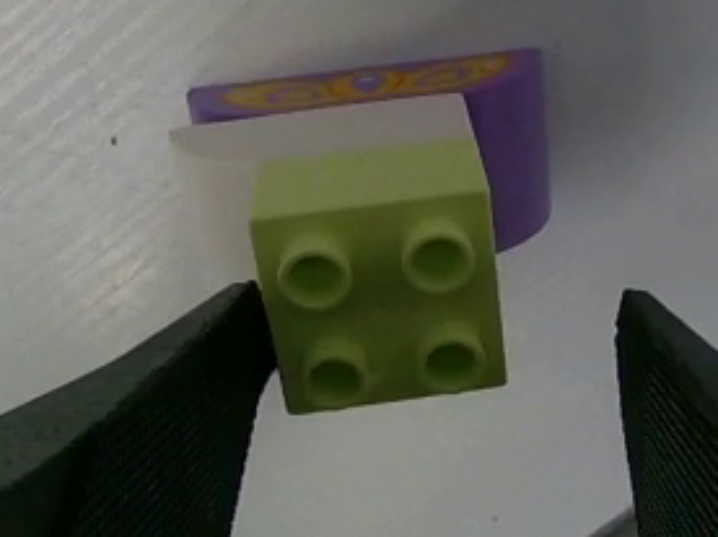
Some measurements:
Who's farther from the camera here, the surface at x=685, y=465 or the surface at x=156, y=27?
The surface at x=156, y=27.

Estimate the camera's range to the lime green lego at x=374, y=273. Measure in m.
About 0.136 m.

Please report the distance between the lens and the purple lego at x=519, y=156. Measure in m.
About 0.172 m.

For the surface at x=517, y=393 and the surface at x=473, y=374, which is farther from the camera?
The surface at x=517, y=393.

Could you check which is nearer to the camera, the surface at x=522, y=486 or the surface at x=27, y=47?
The surface at x=27, y=47.

Need depth of the surface at x=607, y=431 from the camera. Measure in m.
About 0.213 m.

How much is the distance from the surface at x=27, y=47 to the surface at x=607, y=431, in m?
About 0.135 m.

